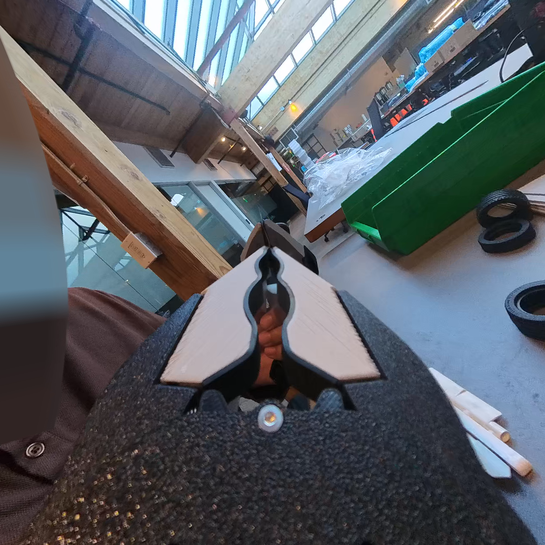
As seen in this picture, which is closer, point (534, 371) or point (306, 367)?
point (306, 367)

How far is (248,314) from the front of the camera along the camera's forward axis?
0.280 feet

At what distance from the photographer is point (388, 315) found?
0.972 feet

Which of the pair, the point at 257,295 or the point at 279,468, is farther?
the point at 257,295

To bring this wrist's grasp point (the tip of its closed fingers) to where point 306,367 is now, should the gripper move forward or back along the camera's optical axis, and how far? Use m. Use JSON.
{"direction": "back", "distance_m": 0.085}

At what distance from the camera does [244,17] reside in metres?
4.215

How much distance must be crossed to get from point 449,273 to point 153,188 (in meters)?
0.974

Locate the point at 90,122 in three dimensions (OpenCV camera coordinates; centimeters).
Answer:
(-66.7, -55.0, 83.8)

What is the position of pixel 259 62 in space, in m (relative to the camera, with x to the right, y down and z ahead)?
(-0.241, -4.008, 4.365)

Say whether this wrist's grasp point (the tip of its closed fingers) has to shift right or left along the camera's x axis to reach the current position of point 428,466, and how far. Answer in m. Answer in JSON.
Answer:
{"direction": "right", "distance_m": 0.031}

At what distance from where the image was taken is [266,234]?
6.63 inches

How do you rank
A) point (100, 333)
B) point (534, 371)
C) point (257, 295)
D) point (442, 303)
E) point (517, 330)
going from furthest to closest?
point (100, 333)
point (442, 303)
point (517, 330)
point (534, 371)
point (257, 295)

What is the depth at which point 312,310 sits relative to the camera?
0.288 ft

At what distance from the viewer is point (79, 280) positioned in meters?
2.524

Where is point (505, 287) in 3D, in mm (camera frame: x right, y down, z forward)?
(220, 14, 216)

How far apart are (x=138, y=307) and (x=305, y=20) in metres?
5.824

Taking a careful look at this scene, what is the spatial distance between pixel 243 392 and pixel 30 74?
4.016ft

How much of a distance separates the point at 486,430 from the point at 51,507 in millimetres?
215

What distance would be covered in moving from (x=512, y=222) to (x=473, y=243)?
4.3cm

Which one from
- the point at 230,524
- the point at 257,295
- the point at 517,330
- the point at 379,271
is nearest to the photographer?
the point at 230,524

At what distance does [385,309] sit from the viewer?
0.310 meters

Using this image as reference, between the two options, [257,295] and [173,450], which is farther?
[257,295]

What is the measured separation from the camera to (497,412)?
150 millimetres

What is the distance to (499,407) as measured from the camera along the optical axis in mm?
156

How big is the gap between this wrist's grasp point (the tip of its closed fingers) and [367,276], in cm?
31.0

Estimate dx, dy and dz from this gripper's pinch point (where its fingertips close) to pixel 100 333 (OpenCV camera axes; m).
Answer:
(-0.226, 0.095, 0.147)

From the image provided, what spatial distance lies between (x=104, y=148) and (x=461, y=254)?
3.501 ft
